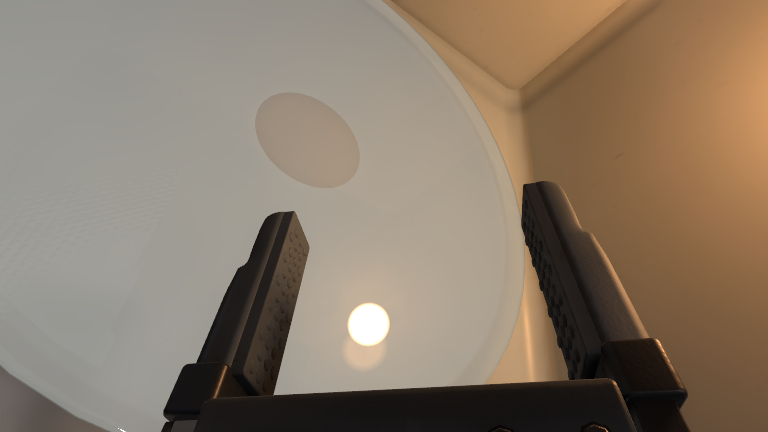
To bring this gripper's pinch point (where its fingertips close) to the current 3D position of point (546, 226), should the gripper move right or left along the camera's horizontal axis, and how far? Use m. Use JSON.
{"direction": "right", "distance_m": 0.034}

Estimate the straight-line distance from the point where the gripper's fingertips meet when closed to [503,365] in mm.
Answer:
139

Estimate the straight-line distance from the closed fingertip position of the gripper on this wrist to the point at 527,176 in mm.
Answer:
218

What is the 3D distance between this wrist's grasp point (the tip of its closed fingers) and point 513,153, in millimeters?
234

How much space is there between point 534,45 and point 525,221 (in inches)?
10.34

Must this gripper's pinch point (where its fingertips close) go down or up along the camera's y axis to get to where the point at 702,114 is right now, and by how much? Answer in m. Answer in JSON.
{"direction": "up", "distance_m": 0.055}

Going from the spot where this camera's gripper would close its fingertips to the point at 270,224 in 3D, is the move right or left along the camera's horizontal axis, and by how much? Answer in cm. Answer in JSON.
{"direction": "left", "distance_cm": 4.2}

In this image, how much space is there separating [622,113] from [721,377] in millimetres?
167

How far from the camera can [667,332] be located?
0.19 metres

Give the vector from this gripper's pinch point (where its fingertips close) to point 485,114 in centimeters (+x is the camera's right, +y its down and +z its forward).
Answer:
(7.7, -8.5, 21.3)

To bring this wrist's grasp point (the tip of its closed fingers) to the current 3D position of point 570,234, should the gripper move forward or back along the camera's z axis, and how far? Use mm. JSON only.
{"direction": "back", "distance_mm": 30}

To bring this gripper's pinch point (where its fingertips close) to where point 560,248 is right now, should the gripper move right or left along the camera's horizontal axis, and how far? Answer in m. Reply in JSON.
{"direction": "right", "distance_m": 0.034}

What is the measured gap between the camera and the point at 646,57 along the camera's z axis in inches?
10.66

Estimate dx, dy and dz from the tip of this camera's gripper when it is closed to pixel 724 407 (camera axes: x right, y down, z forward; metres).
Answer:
(0.126, 0.075, 0.032)

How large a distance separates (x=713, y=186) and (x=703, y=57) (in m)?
0.09

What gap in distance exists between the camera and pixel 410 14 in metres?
0.32

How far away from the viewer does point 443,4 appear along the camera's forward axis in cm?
31.4

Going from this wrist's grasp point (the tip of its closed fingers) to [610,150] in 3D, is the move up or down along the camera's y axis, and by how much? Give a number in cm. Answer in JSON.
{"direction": "up", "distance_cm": 4.2}

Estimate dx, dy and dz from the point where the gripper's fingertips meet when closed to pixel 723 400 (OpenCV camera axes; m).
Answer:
(0.127, 0.073, 0.033)

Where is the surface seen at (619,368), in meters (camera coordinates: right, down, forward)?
(0.042, 0.027, 0.073)
